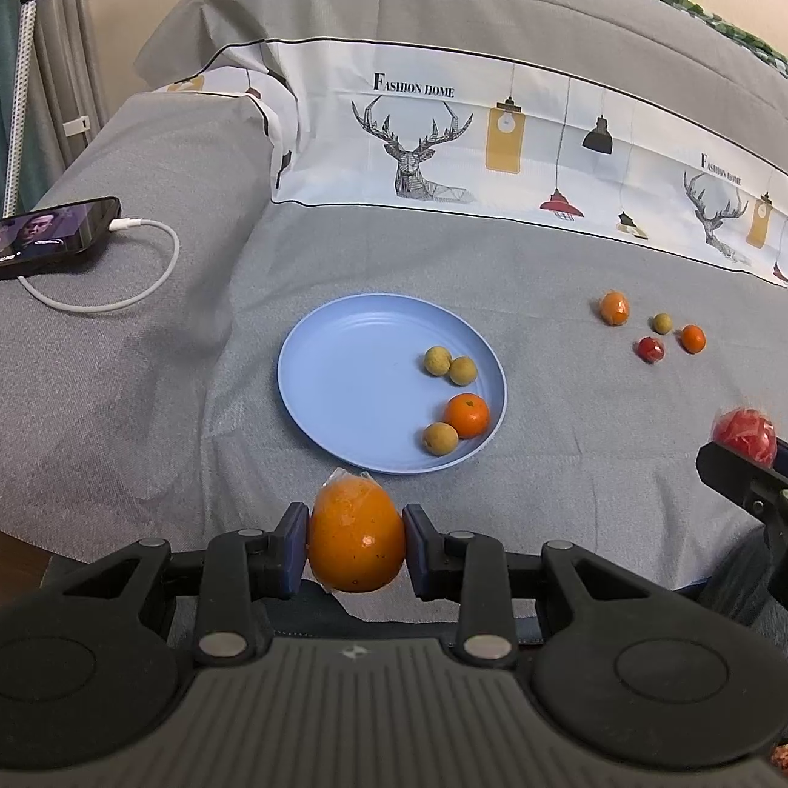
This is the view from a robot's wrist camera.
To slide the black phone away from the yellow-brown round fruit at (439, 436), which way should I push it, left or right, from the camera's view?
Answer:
left
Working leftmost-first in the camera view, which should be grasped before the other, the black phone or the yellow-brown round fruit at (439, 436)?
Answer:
the black phone
